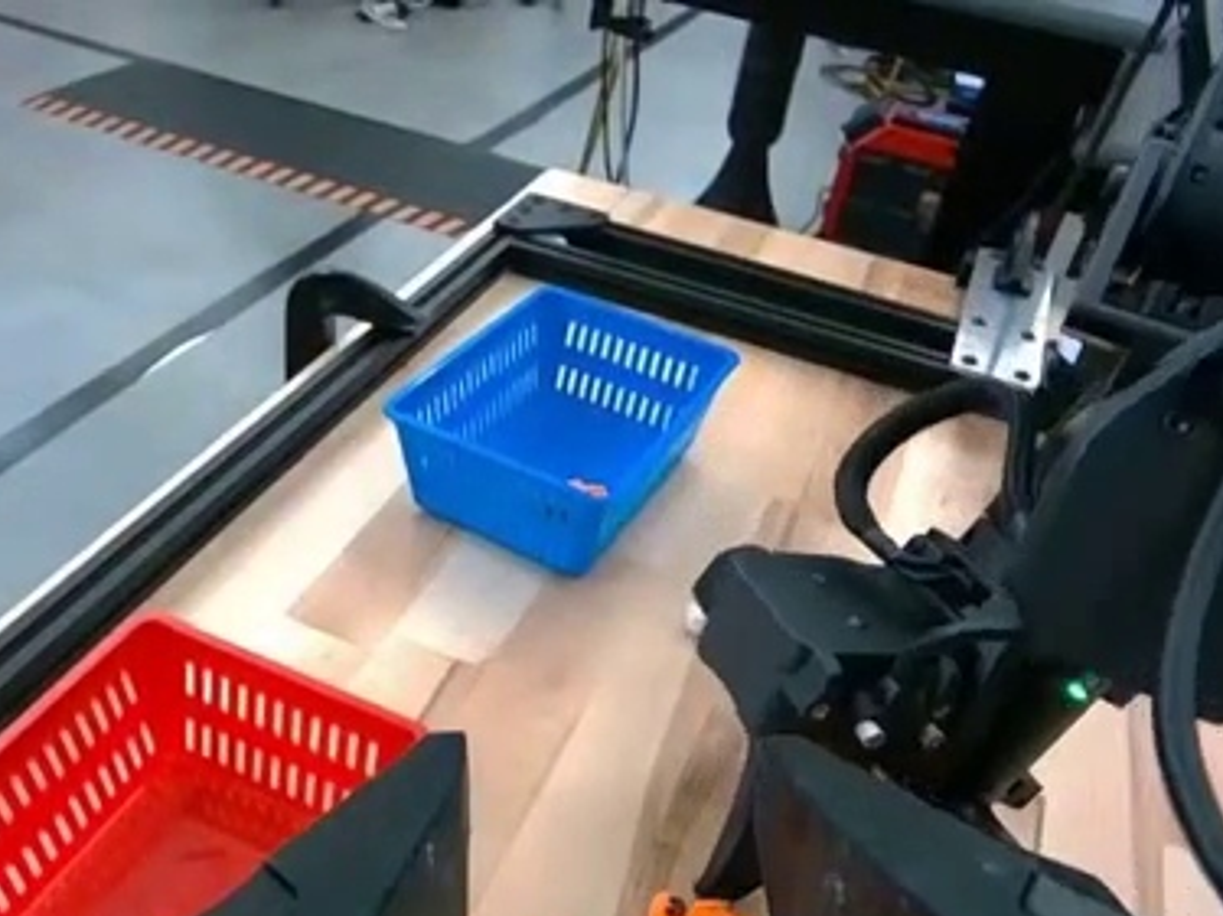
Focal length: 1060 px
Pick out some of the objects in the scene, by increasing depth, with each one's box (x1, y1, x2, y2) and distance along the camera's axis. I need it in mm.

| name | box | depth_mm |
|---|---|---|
| blue plastic basket | [385, 287, 740, 574] | 559 |
| black floor mat | [29, 62, 538, 235] | 2917 |

